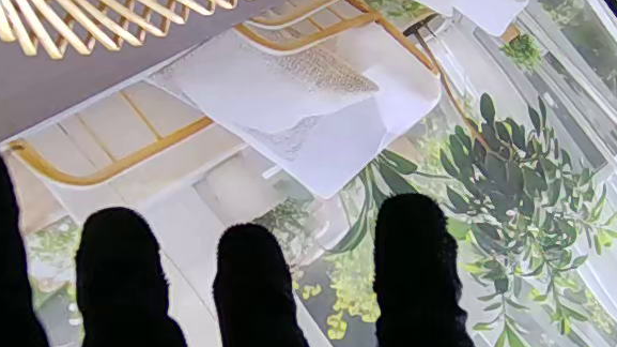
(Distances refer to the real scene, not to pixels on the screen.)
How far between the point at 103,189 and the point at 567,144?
71.9 cm

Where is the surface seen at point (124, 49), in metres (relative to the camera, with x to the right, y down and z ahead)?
(-0.160, -0.107, 0.501)

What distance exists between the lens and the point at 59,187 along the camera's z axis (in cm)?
50.4

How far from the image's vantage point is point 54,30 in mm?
248

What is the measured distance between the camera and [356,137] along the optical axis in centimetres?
67.5

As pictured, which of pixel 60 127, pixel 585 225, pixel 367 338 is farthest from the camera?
pixel 585 225

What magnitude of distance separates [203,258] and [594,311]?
0.55 m

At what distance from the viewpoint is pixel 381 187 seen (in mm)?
678

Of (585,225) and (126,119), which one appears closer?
(126,119)

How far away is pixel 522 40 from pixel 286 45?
47.2cm

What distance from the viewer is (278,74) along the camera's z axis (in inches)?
25.98

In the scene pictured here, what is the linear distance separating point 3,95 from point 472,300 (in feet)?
1.76

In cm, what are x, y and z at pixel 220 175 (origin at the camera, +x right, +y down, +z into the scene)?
(-8.8, 0.2, 58.0)

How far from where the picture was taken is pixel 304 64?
0.68 meters

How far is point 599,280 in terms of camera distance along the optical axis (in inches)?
32.70

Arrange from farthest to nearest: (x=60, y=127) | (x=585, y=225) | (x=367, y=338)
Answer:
(x=585, y=225) > (x=367, y=338) > (x=60, y=127)

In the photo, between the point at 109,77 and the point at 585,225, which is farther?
the point at 585,225

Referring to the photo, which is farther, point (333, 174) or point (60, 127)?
point (333, 174)

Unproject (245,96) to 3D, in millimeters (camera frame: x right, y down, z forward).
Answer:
(-69, -81, 628)

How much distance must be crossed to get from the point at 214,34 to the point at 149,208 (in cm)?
20.1

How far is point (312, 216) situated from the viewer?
613 millimetres

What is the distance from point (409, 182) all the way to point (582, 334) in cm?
30.5

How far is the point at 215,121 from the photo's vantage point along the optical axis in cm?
60.1
